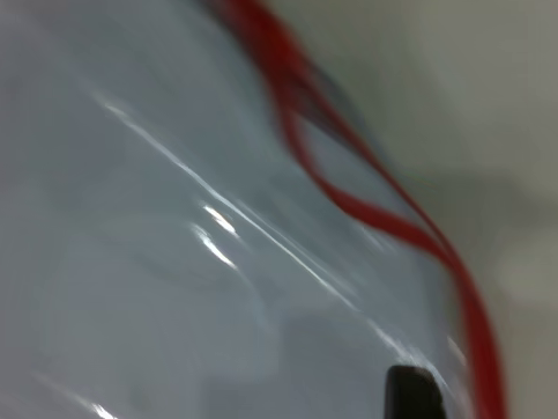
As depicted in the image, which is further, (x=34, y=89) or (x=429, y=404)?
(x=34, y=89)

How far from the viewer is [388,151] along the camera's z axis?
25.0 cm

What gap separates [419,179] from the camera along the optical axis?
25.0 centimetres

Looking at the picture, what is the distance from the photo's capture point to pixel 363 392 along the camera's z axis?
24.4cm

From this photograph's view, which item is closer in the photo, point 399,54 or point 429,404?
point 429,404

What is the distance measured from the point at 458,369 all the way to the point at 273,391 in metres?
0.065

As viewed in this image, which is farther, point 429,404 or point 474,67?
point 474,67

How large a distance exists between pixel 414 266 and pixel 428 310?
16 mm

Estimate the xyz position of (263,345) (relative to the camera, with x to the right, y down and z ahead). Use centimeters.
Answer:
(-0.5, 4.7, 24.4)

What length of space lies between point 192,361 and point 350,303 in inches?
2.30

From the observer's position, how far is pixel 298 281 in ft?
0.806

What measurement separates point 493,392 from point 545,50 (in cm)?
12.4

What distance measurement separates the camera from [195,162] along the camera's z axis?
0.247 meters

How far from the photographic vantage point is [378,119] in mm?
251

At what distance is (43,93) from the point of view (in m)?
0.247

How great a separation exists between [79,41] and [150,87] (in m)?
0.029

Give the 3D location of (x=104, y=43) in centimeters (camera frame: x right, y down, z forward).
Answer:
(-6.1, -5.8, 24.9)

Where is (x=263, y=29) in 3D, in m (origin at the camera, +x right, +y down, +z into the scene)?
(-0.005, -0.064, 0.251)

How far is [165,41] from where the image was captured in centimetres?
25.0

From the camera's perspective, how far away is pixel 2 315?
241 millimetres

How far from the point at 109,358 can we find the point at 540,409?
0.151 metres
